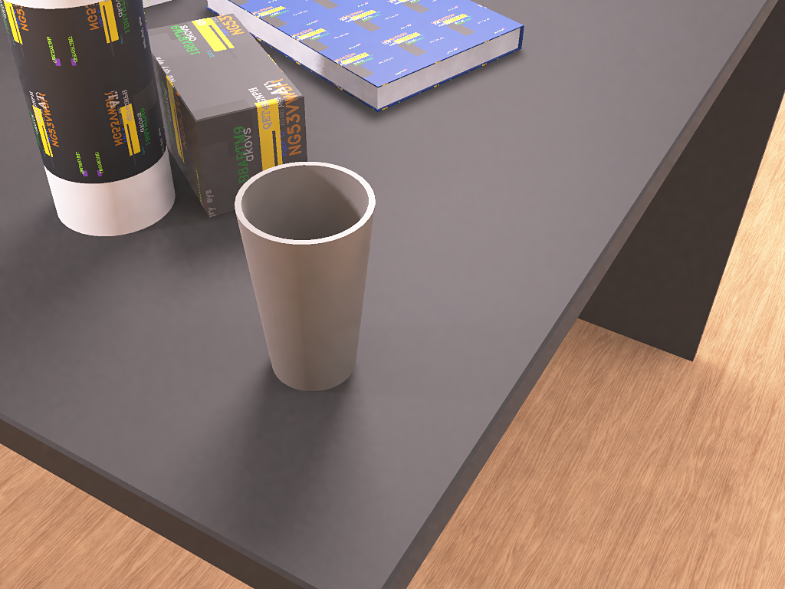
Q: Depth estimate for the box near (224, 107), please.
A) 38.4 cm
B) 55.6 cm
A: B) 55.6 cm
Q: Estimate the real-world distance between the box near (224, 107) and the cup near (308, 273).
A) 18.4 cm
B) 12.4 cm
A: A) 18.4 cm
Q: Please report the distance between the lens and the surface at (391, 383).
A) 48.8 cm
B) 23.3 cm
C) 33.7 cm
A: A) 48.8 cm
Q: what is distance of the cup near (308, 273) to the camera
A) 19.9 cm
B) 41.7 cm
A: B) 41.7 cm
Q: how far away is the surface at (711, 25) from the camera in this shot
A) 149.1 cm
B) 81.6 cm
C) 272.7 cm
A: B) 81.6 cm
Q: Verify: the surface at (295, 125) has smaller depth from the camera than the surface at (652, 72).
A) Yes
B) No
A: A) Yes
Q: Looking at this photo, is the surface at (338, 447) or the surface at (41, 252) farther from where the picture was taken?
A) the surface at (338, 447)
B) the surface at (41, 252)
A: B) the surface at (41, 252)
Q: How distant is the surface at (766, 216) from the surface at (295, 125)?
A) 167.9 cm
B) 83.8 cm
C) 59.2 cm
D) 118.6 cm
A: A) 167.9 cm
